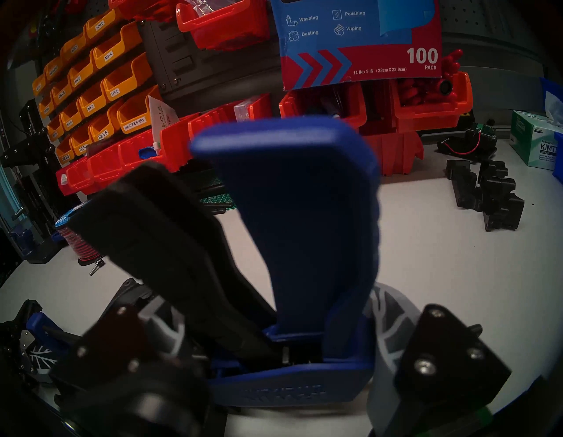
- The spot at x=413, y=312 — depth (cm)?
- 7.3 cm
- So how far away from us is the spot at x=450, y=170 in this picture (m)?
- 0.288 m
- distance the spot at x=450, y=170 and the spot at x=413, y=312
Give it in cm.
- 31.7 cm
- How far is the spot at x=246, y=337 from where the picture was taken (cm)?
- 7.4 cm
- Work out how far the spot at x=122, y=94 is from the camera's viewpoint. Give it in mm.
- 378 mm
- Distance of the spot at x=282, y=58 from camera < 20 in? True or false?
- true
